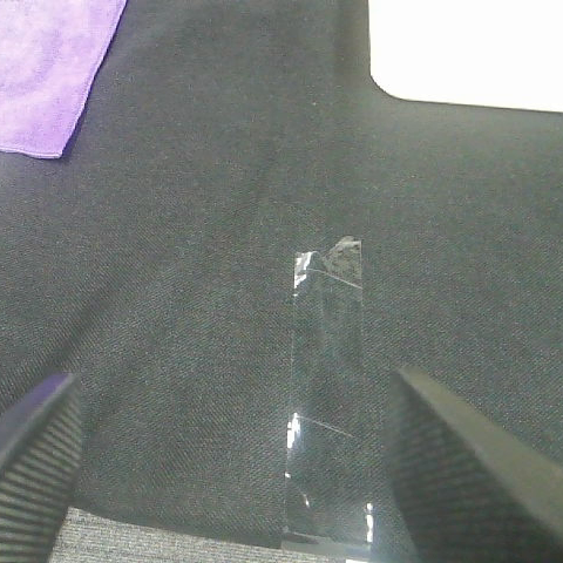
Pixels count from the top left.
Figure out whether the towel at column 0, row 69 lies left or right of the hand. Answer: left
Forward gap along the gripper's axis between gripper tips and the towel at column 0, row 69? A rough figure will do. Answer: 41 cm
